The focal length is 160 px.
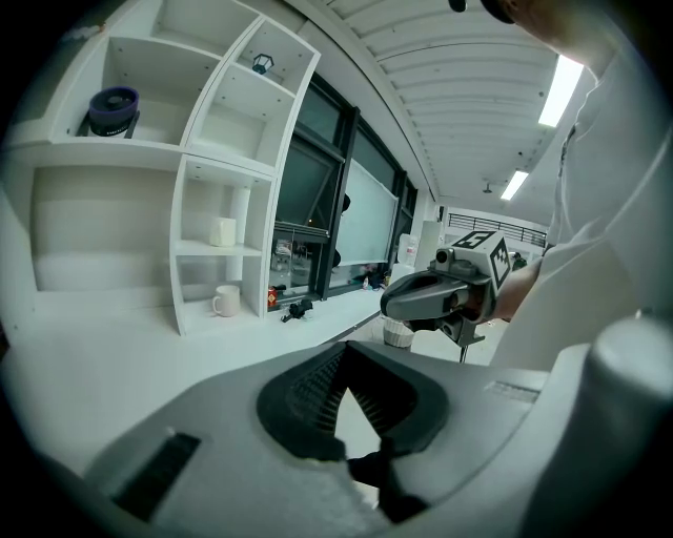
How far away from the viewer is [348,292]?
7.203 feet

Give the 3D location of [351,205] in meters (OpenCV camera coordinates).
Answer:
(0.155, -0.778, 1.904)

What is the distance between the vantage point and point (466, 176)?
2.557 meters

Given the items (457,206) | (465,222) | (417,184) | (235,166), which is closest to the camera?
(235,166)

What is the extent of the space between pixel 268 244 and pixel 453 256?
1.666 feet

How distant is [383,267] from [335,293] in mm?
1475

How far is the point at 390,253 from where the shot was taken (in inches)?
118.90

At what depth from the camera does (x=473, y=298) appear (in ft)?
0.546

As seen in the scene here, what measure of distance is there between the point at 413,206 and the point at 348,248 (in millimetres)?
2614

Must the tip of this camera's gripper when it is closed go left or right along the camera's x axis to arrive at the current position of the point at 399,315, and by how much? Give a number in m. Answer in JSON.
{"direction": "right", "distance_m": 0.059}

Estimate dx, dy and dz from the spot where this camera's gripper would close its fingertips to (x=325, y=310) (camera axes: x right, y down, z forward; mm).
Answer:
(-149, 385, 1464)

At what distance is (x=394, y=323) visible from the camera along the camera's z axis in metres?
1.518

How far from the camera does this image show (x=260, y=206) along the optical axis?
502 mm

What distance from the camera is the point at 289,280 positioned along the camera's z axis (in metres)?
1.611

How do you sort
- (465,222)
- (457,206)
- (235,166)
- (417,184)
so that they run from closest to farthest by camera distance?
(235,166), (417,184), (457,206), (465,222)

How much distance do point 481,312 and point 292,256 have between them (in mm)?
1538

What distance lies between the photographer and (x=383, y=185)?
2.336 metres

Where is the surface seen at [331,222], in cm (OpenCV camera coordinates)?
(-7.6, -45.8, 156.5)

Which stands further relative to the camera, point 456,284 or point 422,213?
point 422,213

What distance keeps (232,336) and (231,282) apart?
328mm

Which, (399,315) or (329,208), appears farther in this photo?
(329,208)

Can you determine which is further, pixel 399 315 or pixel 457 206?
pixel 457 206

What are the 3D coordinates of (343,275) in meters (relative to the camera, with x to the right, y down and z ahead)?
(0.059, 0.124, 2.325)

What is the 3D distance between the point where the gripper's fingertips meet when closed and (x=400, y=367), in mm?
46

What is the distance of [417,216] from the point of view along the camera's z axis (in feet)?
11.599

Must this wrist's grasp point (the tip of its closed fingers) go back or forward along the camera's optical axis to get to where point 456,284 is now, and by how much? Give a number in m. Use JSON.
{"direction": "forward", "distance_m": 0.058}

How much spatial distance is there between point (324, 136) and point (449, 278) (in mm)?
1869
